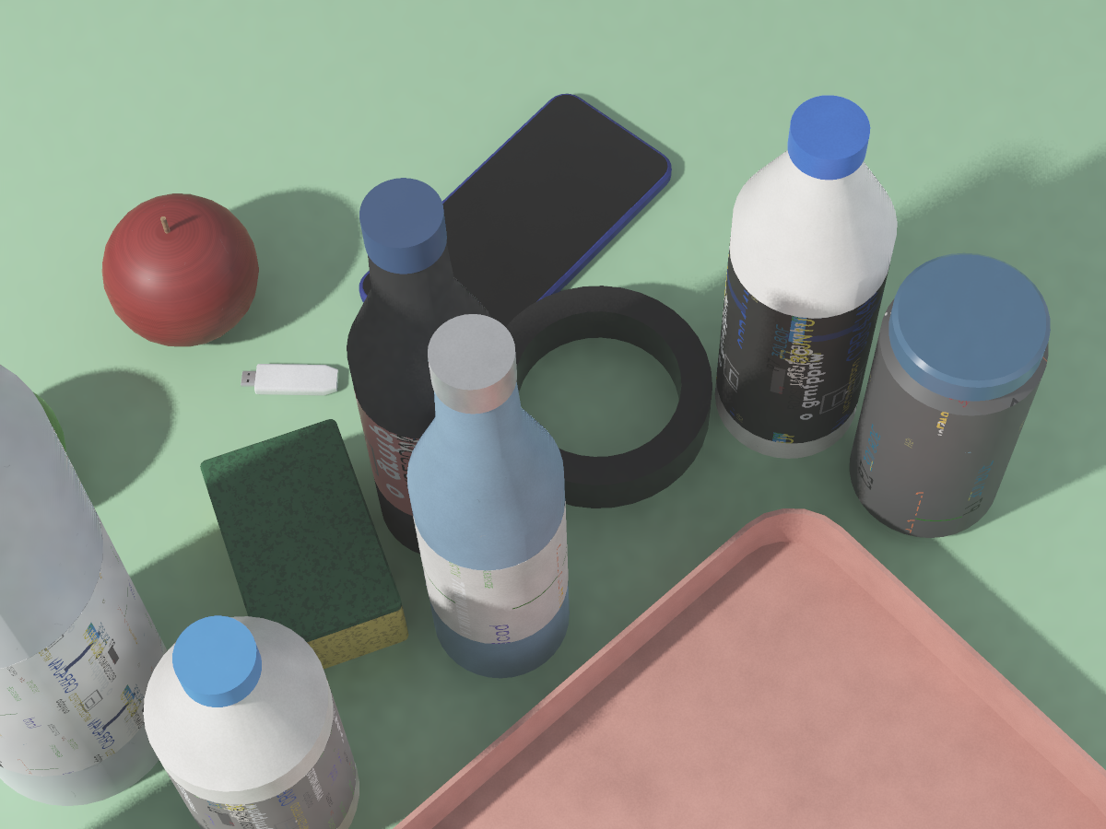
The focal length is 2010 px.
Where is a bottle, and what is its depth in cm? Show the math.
Pixel: (251, 729)
Edge pixels: (145, 722), (341, 722)
Span in pixels = 341 − 145 = 196 px
Physical span ≈ 7.5 cm
Distance = focal length × physical span / span in pixels = 2010 × 7.5 / 196 = 76.9 cm
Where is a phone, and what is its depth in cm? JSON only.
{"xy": [547, 204], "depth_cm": 98.3}
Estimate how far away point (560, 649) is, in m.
0.881
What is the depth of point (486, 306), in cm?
95.6
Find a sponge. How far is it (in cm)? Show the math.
Pixel: (306, 542)
Edge pixels: (268, 440), (342, 662)
Span in pixels = √((342 − 268)² + (662 − 440)²) = 234 px
Physical span ≈ 10.3 cm
Distance = focal length × physical span / span in pixels = 2010 × 10.3 / 234 = 88.5 cm
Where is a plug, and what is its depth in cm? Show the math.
Pixel: (291, 379)
Edge pixels: (241, 378), (337, 380)
Span in pixels = √((337 − 241)² + (380 − 378)²) = 96 px
Physical span ≈ 4.5 cm
Distance = focal length × physical span / span in pixels = 2010 × 4.5 / 96 = 94.2 cm
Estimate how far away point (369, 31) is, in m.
1.047
